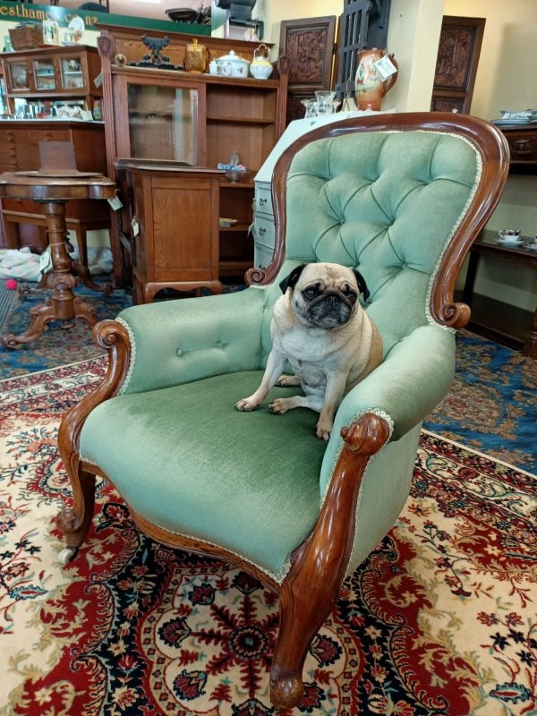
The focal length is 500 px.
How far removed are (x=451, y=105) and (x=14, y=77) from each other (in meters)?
5.10

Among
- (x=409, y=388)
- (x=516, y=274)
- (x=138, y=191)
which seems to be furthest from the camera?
(x=516, y=274)

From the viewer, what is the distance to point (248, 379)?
1.49 metres

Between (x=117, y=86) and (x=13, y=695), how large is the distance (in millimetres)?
4002

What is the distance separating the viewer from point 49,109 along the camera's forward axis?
580cm

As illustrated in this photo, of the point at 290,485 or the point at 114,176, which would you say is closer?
the point at 290,485

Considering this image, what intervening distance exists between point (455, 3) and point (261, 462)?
17.0ft

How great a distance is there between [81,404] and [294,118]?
4002mm

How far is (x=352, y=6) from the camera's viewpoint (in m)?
3.36

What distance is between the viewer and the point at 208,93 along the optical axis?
4438 mm

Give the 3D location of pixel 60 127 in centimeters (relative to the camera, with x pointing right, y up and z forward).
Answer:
(-194, 215, 462)

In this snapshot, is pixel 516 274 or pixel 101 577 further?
pixel 516 274

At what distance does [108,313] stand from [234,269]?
1.45 meters

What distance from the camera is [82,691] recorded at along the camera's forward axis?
108cm

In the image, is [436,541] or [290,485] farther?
[436,541]

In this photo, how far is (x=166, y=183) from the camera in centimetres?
307

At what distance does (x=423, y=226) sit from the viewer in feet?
4.39

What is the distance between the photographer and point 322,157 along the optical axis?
1.58 metres

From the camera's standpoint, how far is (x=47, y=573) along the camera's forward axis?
4.57ft

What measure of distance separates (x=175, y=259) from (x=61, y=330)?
2.93 ft

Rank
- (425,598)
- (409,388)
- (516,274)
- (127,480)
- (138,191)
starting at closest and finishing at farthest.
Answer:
(409,388)
(127,480)
(425,598)
(138,191)
(516,274)

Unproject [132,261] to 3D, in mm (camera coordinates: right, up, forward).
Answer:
(-1046, 737, 3801)

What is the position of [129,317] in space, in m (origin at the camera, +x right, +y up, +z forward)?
(-0.38, 0.11, 1.35)
